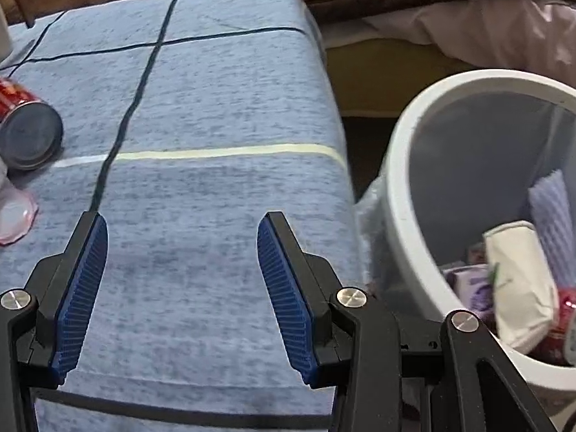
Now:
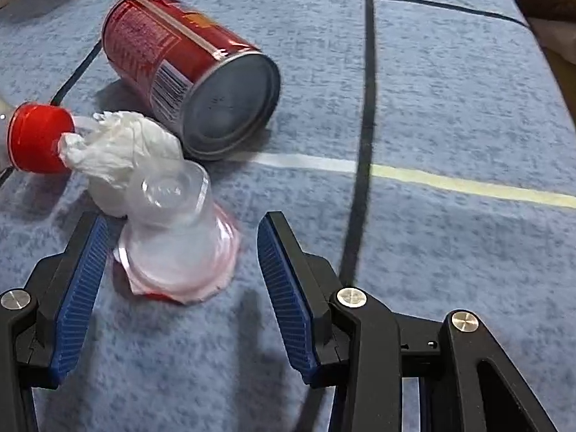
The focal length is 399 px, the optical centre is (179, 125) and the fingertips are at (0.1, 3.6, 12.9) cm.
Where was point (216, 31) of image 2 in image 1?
[20, 94]
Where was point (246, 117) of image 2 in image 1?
[46, 143]
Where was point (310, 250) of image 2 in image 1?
[73, 206]
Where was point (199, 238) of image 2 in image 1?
[15, 210]
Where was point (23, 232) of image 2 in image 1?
out of view
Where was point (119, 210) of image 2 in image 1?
out of view
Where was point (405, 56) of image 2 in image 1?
[168, 81]
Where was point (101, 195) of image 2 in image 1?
out of view
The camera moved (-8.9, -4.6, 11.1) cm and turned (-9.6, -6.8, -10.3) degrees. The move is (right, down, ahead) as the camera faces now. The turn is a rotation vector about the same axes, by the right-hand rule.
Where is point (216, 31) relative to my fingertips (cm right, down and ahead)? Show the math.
Same point in image 1: (20, 94)
Lens distortion: too large to triangulate
Depth ≈ 15.8 cm
Right of the camera = (x - centre x) * depth / focal length = (216 - 179) * 15.8 / 399 = 1.5 cm
Down from the camera = (y - centre y) * depth / focal length = (31 - 125) * 15.8 / 399 = -3.7 cm
Offset = (right, down, depth) - fingertips = (1.5, -3.7, 15.8) - (0.1, 3.6, 12.9) = (1.4, -7.3, 2.9) cm
Between the fingers? no
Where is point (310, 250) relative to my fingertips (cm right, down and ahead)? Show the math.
Same point in image 1: (73, 206)
Lens distortion: too large to triangulate
Depth ≈ 13.4 cm
Right of the camera ≈ 4.8 cm
Down from the camera ≈ 4.5 cm
Offset = (right, down, depth) - fingertips = (4.8, 4.5, 13.4) - (0.1, 3.6, 12.9) = (4.7, 0.9, 0.5) cm
Between the fingers? maybe
